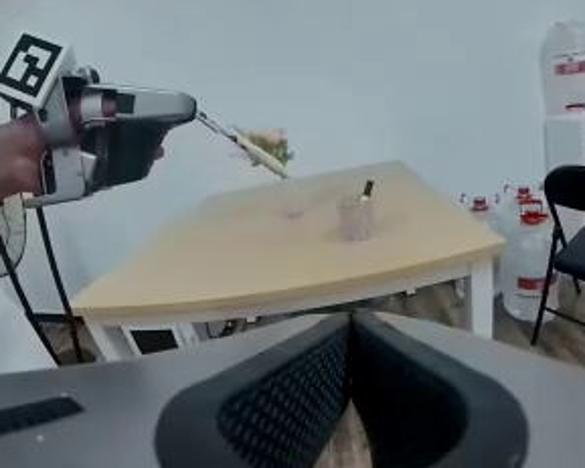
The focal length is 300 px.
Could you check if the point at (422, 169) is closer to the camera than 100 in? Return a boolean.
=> True
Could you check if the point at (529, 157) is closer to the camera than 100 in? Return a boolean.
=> True
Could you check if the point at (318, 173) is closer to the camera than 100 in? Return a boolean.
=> True
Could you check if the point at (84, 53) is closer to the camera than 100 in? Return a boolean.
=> True
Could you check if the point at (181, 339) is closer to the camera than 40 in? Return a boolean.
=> False
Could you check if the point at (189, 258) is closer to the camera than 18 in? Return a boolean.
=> False
